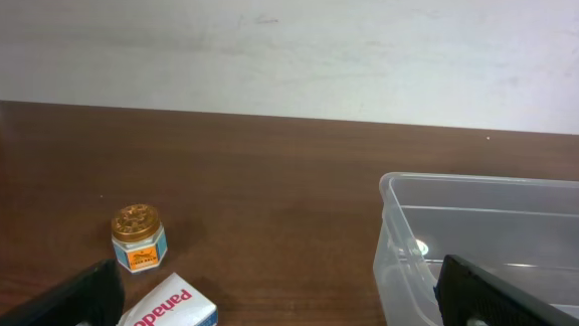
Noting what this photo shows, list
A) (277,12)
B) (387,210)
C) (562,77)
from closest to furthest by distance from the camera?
(387,210)
(277,12)
(562,77)

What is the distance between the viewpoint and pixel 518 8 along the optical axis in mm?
540

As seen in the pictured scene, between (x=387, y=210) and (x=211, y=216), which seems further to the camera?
(x=211, y=216)

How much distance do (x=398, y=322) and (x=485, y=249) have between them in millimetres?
125

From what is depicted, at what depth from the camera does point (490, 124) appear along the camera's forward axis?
646 mm

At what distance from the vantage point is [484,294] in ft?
0.25

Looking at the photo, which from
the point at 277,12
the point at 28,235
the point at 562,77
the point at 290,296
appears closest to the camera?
the point at 290,296

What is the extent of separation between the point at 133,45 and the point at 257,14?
0.23m

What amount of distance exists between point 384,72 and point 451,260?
0.55m

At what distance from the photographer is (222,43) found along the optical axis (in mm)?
564

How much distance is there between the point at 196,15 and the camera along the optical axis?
0.54 meters

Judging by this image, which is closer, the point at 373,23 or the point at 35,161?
the point at 35,161

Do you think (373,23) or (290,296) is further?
(373,23)

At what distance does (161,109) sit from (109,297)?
1.921ft

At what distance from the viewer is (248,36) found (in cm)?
55.9

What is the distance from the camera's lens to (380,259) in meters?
0.30

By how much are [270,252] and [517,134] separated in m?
0.59

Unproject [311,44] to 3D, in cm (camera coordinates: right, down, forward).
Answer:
(3.7, -20.6, 56.7)

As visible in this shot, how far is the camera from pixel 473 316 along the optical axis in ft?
0.26

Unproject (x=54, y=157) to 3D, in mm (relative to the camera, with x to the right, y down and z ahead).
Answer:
(-327, -8, 445)

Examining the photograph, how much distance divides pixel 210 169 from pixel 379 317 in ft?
0.92

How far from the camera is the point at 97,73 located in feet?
1.93

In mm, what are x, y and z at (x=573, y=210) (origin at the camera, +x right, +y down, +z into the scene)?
(255, 43, 296)
